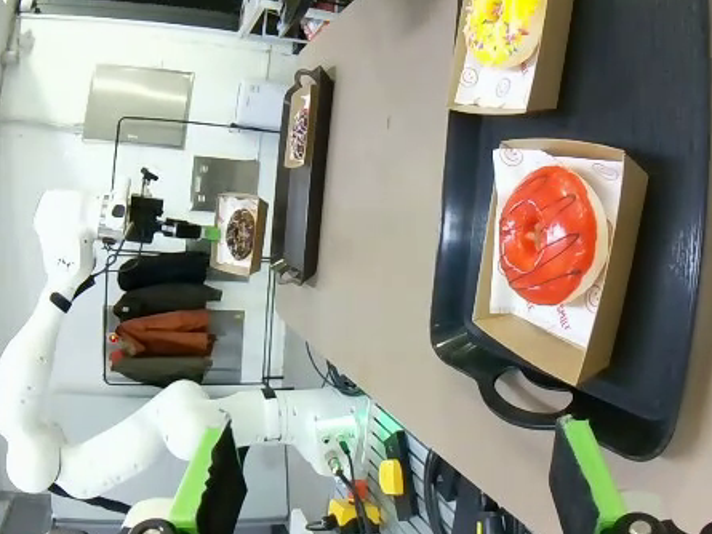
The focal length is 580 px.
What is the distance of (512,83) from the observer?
425mm

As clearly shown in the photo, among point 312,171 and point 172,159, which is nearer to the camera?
point 312,171

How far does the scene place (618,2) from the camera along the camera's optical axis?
346mm

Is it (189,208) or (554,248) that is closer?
(554,248)

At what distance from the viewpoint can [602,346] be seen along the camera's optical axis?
1.114 feet

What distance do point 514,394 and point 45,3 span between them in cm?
467.1

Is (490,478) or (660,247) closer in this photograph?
(660,247)

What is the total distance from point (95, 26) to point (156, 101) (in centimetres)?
79.7

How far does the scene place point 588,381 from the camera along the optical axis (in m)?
0.37

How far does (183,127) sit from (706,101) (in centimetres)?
429.6

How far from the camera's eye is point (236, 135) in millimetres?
4308

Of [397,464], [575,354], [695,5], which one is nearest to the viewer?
[695,5]

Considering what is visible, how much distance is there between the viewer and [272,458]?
15.270 feet

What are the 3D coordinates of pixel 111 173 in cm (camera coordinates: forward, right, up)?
(406.4, -184.5, 70.4)

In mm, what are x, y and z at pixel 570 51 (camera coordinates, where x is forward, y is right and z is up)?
(395, 160, 163)

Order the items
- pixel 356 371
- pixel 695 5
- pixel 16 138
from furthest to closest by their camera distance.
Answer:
pixel 16 138 > pixel 356 371 > pixel 695 5

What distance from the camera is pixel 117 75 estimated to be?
3978 millimetres

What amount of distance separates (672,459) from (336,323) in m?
0.62

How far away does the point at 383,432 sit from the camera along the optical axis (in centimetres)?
103.6

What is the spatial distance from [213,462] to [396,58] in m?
0.69

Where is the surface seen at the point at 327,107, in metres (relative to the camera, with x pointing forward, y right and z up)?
(0.964, -0.050, 0.272)

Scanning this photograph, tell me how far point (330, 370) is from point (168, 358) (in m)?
3.46

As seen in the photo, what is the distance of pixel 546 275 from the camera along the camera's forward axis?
1.201 feet
